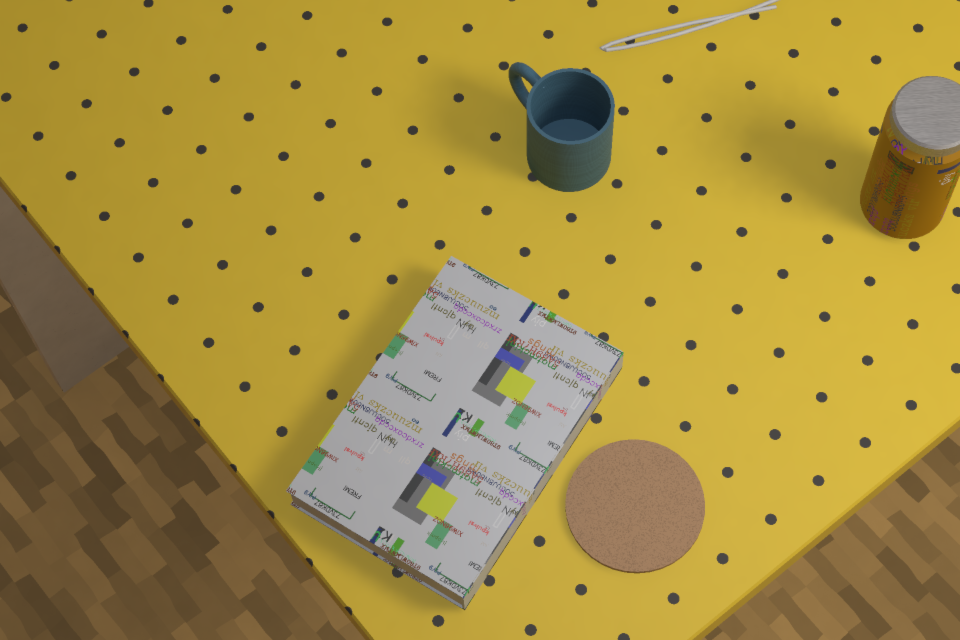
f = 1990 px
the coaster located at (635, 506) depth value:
1.45 m
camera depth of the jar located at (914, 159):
1.43 m
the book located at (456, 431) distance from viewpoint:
1.45 m
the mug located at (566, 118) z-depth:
1.59 m
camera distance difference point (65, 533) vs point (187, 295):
0.77 m
